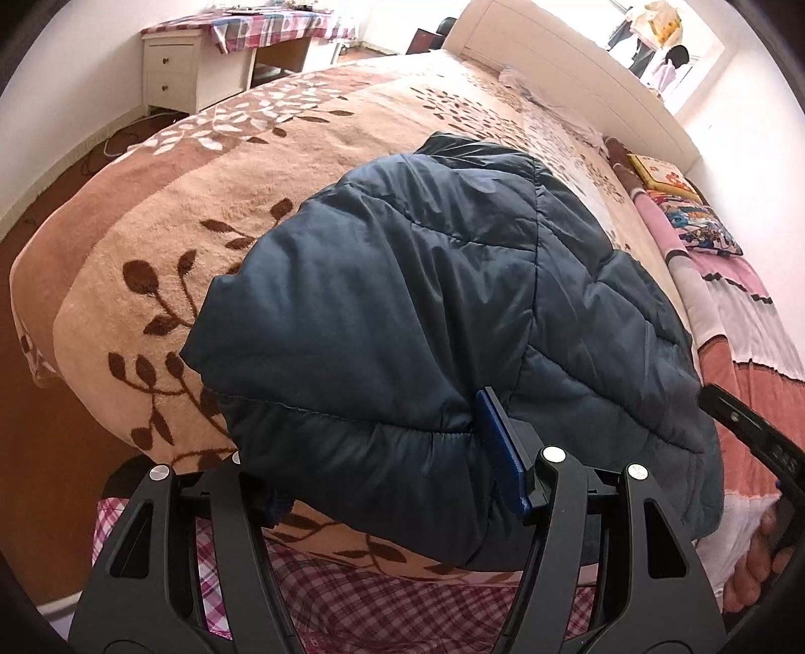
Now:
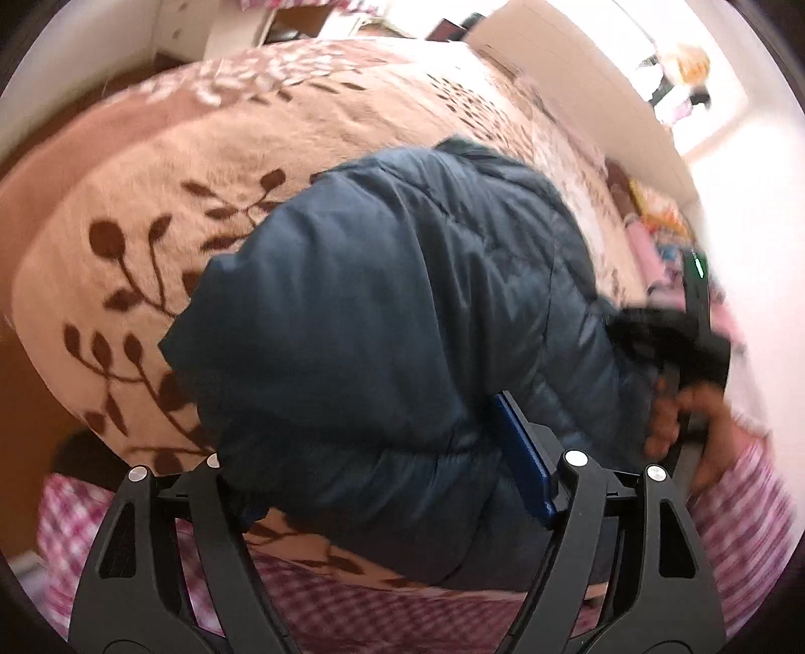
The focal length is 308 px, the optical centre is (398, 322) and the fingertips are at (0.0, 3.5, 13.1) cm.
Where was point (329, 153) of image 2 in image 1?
[329, 178]
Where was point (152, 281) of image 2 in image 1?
[186, 307]
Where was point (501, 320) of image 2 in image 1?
[473, 304]
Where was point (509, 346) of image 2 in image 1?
[486, 327]
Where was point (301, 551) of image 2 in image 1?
[341, 541]
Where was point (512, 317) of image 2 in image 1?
[485, 299]
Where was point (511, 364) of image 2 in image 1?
[494, 343]
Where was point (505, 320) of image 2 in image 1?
[477, 304]
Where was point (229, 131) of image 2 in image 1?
[235, 171]
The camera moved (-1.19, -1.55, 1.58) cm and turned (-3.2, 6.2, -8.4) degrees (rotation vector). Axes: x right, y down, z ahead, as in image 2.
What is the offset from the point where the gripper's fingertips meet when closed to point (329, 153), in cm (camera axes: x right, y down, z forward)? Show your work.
Match in image 1: (329, 178)
Lens distortion: too large to triangulate
Depth: about 22.4 cm
Right of the camera: about -5.7 cm
Down from the camera: about -14.0 cm
From the fingertips = (right, down, depth) - fingertips = (-5.7, -14.0, 22.4) - (0.0, 3.5, 13.1) = (-5.7, -17.5, 9.3) cm
Would closing now pinch that exact spot? no
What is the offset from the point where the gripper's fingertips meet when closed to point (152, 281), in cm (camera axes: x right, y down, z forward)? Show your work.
Match in image 1: (186, 307)
Lens distortion: significant, but it mostly cancels in the depth
Without the rotation = (186, 307) rotated by (3.2, -6.2, 8.4) degrees = (137, 251)
Shift in y = 251 - 281 = -30 px
Pixels from centre = 251 - 322 = -71 px
Depth = (focal length * move down - pixels from centre * move ahead) / shift = (308 * (-1.55) - (-71) * 1.58) / (-30) = (-477.4 - (-112.18)) / (-30) = -365.22 / (-30) = 12.2 cm
Right of the camera: about -12.9 cm
Down from the camera: about -2.1 cm
From the fingertips = (right, down, depth) - fingertips = (-12.9, -2.1, 12.2) - (0.0, 3.5, 13.1) = (-12.9, -5.6, -0.9) cm
Would closing now pinch that exact spot? no
